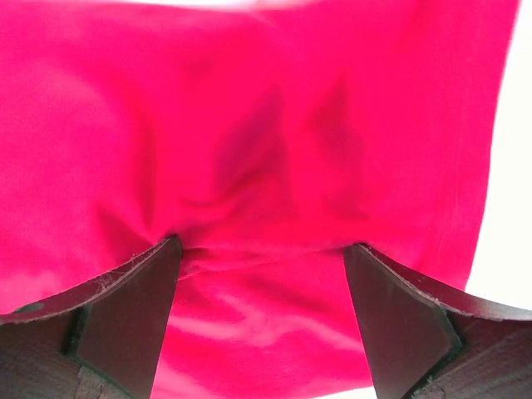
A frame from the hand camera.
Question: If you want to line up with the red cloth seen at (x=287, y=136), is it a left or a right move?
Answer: right

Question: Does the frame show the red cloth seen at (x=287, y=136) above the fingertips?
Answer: yes

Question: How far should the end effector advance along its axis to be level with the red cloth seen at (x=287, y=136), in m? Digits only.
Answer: 0.024

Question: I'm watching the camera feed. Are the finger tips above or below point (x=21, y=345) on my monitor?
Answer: above

